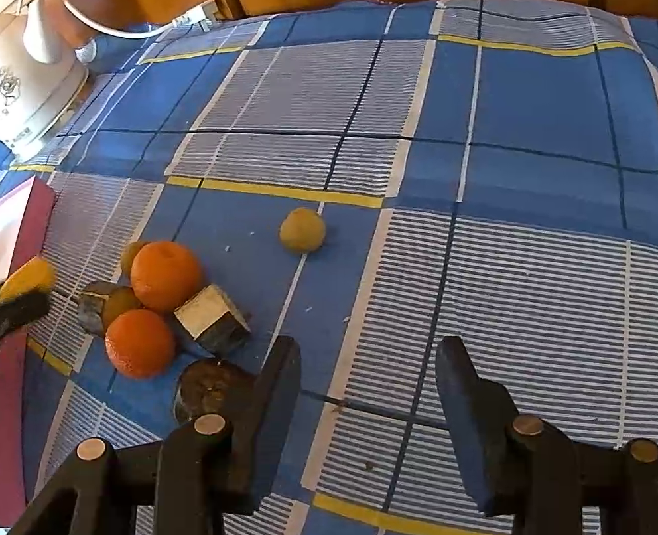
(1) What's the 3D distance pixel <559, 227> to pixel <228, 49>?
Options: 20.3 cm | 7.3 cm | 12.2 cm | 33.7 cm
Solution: 33.7 cm
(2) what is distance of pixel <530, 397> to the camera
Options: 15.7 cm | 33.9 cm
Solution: 15.7 cm
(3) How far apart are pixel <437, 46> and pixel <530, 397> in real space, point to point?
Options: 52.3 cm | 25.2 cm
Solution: 25.2 cm
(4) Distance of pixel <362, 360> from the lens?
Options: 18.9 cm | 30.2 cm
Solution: 18.9 cm
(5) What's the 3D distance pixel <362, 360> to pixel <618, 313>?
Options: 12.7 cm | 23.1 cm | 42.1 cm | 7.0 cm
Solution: 12.7 cm
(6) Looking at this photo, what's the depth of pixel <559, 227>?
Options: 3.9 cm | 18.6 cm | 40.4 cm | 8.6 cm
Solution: 18.6 cm
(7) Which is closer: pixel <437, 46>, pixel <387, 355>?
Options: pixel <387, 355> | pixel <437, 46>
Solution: pixel <387, 355>
